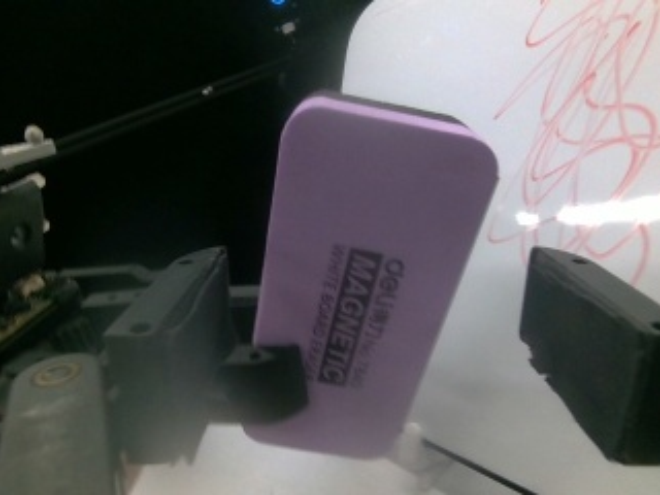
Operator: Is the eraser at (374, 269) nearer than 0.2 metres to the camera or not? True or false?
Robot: True
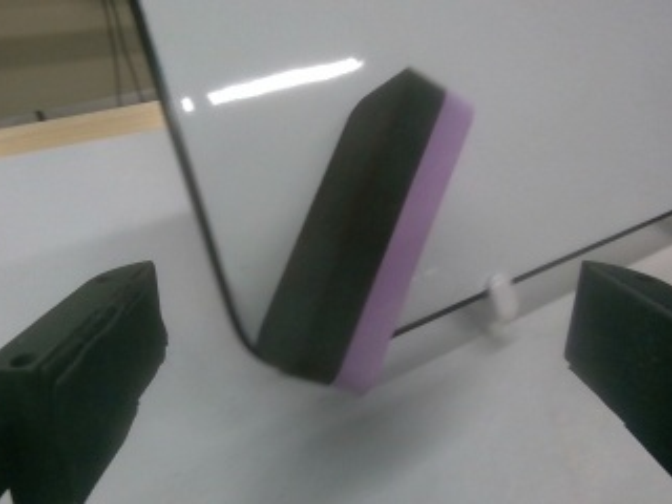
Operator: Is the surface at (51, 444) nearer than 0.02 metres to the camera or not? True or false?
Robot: False
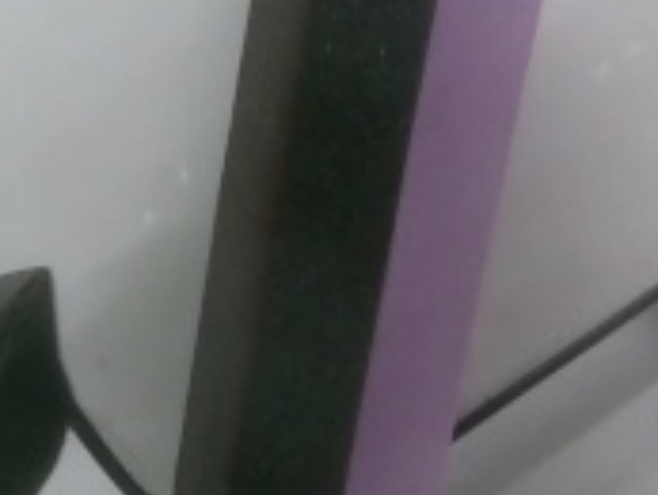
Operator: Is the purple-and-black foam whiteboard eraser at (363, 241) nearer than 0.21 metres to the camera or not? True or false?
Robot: True
